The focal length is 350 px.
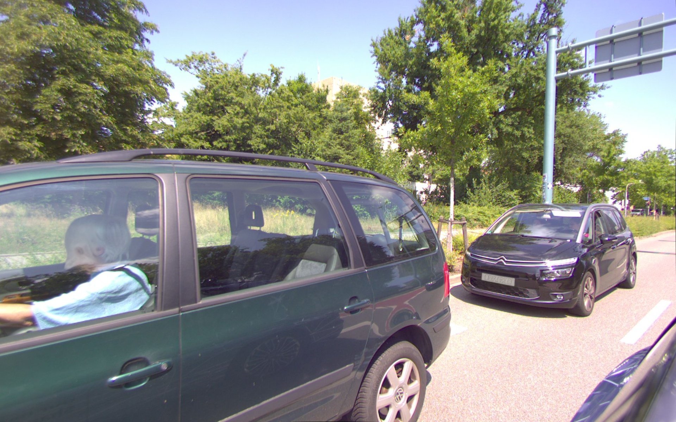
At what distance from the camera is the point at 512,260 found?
5078 mm

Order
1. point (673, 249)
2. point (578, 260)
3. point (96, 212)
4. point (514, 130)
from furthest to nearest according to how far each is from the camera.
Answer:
point (514, 130) → point (673, 249) → point (578, 260) → point (96, 212)

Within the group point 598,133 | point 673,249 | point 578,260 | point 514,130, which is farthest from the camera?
point 598,133

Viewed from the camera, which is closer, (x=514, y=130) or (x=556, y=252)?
(x=556, y=252)

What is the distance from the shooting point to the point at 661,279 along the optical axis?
7.51m

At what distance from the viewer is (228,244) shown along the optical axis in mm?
3131

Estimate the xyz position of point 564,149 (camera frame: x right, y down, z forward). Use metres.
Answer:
(21.79, -5.21, 32.97)

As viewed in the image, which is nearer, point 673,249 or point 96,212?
point 96,212

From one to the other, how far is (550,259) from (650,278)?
16.4ft

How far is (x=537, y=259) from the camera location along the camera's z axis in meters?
4.91

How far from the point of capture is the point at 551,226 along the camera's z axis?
7.49 m

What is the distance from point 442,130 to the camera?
8.63 meters

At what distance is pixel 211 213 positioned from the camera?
1.72 metres

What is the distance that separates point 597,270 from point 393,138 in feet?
17.3

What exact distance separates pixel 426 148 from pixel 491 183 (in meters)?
17.6

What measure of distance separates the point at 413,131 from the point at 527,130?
58.9ft

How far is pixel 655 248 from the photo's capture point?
13.6m

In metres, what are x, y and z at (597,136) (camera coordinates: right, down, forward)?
(27.63, -7.11, 36.61)

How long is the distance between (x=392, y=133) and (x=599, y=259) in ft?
17.5

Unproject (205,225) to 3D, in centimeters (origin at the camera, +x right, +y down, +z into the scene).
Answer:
(-61, 8, 167)

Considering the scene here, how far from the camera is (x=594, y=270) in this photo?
5247 millimetres

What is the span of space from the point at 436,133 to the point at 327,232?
238 inches

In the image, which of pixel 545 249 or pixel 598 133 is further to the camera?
pixel 598 133
